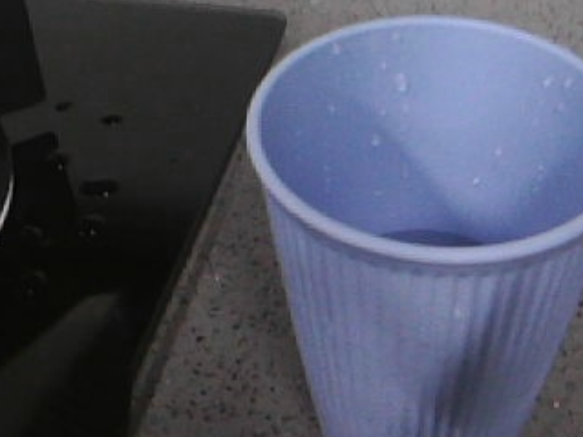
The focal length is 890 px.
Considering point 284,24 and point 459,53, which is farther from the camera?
point 284,24

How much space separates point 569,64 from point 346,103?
0.182 feet

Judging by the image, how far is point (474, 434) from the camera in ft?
0.706

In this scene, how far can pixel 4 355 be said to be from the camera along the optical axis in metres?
0.277

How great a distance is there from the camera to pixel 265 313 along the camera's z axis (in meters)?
0.290

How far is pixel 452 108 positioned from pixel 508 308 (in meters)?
0.070

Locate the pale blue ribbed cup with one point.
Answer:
(437, 244)

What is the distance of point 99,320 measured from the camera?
106 mm

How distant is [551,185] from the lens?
0.715 ft

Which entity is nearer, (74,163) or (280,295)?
(280,295)

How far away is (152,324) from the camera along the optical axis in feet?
0.925

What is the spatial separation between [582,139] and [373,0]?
0.238 metres

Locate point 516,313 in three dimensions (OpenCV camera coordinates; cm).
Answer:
(4.5, 1.9, 17.8)

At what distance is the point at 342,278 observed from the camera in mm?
178

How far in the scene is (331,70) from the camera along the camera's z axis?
21.6cm

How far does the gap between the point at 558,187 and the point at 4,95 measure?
212 mm

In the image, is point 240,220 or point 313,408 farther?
point 240,220

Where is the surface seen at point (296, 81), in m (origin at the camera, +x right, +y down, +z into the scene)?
(0.001, -0.032, 0.209)
